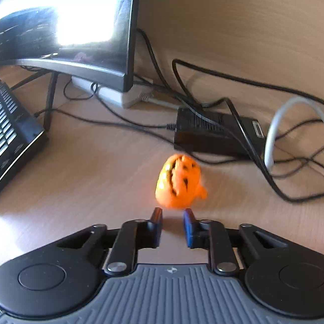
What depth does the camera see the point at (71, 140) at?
8.9 in.
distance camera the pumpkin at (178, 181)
6.2 in.
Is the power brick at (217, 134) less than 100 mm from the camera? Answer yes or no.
No.
